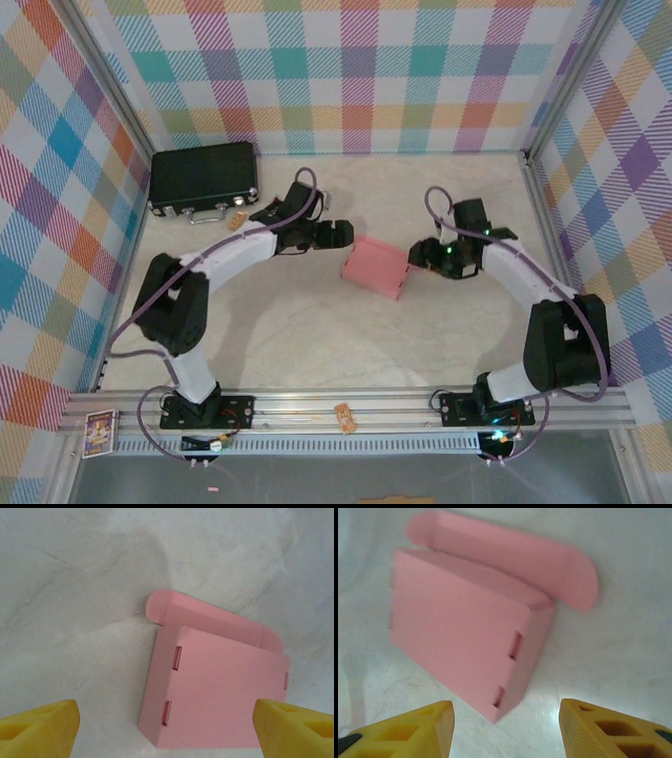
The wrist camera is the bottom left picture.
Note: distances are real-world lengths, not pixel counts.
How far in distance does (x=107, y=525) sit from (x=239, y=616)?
0.189 m

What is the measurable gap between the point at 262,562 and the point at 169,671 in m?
0.234

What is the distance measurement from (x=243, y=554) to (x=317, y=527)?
0.703 ft

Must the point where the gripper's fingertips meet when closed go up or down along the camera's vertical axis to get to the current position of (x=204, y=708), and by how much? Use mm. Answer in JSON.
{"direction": "down", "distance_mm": 32}

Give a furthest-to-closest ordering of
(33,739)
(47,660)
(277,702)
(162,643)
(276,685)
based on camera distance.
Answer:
(276,685) > (162,643) > (47,660) > (277,702) > (33,739)

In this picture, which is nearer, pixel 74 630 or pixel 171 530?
pixel 74 630

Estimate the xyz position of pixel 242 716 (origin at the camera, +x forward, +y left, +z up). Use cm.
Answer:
(20.2, -7.7, -8.3)

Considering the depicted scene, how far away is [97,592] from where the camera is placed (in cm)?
19.1

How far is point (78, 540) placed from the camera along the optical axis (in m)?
0.187

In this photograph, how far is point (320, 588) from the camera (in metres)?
0.365

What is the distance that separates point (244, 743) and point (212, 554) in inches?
8.58

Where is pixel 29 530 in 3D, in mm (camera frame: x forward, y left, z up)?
(170, 113, 86)

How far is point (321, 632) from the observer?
35.7 cm

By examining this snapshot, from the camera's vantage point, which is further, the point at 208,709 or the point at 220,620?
the point at 220,620

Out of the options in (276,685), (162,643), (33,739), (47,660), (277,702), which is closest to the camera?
(33,739)

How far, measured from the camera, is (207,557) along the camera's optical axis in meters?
0.254

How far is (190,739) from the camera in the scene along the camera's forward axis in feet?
0.574

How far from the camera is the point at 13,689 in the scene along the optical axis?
0.516ft

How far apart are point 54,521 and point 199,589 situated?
16.0cm

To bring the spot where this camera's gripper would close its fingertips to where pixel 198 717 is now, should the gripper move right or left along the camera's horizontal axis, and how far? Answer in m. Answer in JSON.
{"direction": "right", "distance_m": 0.030}

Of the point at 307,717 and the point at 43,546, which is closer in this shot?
the point at 307,717

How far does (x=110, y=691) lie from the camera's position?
0.622 feet

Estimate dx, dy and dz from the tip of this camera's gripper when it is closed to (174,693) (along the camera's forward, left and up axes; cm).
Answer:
(7.7, -0.7, -1.5)

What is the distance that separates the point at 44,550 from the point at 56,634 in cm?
7.3

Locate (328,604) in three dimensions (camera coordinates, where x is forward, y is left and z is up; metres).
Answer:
(0.375, -0.305, 0.054)

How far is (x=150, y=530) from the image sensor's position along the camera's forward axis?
22.1 cm

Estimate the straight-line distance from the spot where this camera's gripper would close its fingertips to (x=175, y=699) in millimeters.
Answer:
81
